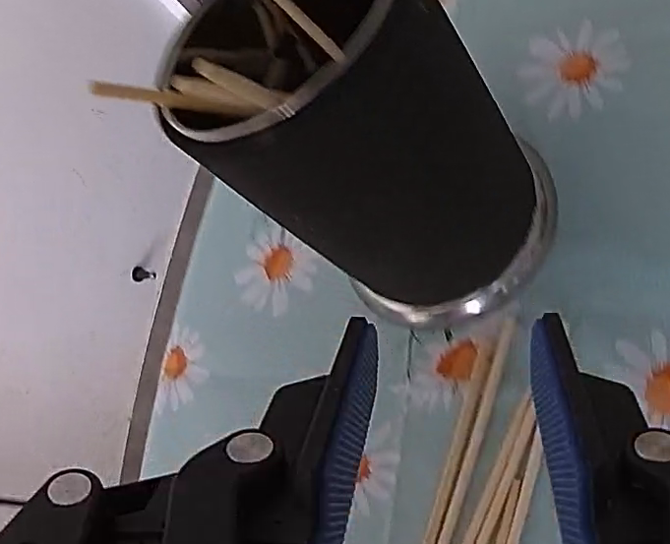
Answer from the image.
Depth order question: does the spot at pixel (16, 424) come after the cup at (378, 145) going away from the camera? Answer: Yes.
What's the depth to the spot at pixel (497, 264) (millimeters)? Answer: About 271 mm.
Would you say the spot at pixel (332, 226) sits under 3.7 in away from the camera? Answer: No.
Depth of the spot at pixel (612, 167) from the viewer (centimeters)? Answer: About 27.4 cm.
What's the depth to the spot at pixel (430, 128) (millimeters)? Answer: About 196 mm.
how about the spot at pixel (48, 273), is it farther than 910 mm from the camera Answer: Yes.
